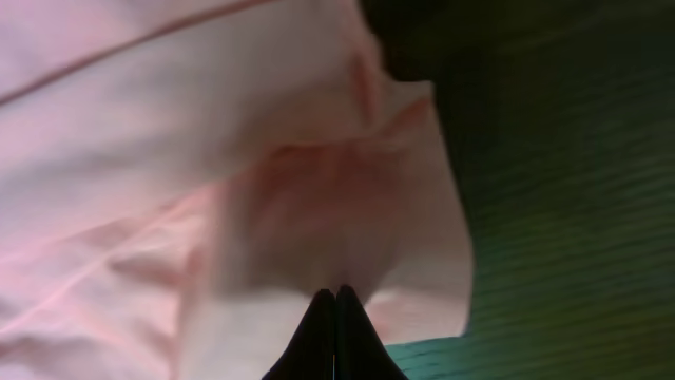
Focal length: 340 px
Input: Say whether the spot at <671, 185> is located less than 0.05m from the camera that shot this.
Output: no
Input: Judging from the image, how far is the spot at <251, 248> from the spot at <602, 54> in metres?
Output: The distance is about 0.124m.
Input: Can you tell if the spot at <591, 233> is more than 0.3m away from the camera?
Output: no
Input: Which of these is closer to the viewer: the spot at <168, 222> or the spot at <602, 54>?
Output: The spot at <602, 54> is the nearer one.
Input: i need the depth for the spot at <557, 252>
(in metres)
Output: The depth is 0.115m.
Input: Report the depth value at the spot at <251, 248>. (in metres)
Output: Roughly 0.119m.
